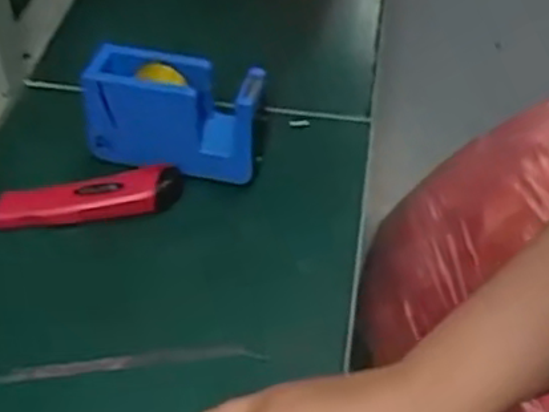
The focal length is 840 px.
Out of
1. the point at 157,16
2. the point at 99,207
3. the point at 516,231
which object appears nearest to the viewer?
the point at 99,207

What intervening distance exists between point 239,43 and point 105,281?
50.4 cm

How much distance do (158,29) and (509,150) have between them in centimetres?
55.9

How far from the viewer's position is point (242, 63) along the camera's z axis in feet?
3.419

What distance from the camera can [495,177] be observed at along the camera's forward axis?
4.110 feet

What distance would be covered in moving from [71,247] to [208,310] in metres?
0.107

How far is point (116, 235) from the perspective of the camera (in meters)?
0.597

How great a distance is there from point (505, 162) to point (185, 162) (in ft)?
2.443

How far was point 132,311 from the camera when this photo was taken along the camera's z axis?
1.911 feet

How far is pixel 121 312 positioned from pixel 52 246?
2.73 inches

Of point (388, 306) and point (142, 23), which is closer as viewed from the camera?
point (142, 23)

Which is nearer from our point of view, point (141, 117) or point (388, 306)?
point (141, 117)

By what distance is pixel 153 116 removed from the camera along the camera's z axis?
2.016ft

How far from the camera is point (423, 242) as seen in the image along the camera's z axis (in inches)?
48.70

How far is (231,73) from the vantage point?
106.5cm

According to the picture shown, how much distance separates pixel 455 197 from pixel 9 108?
726 millimetres

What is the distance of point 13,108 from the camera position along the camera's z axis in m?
0.725

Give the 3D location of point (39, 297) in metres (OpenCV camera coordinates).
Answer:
(-0.163, 0.063, 0.575)

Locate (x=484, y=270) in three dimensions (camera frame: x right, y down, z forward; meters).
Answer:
(0.287, 0.088, 1.152)

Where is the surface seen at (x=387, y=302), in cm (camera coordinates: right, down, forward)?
(16.5, 14.1, 122.5)

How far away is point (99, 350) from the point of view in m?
0.576

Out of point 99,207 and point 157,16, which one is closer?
point 99,207

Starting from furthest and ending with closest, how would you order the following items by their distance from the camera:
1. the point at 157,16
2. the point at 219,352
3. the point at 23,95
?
the point at 157,16, the point at 23,95, the point at 219,352
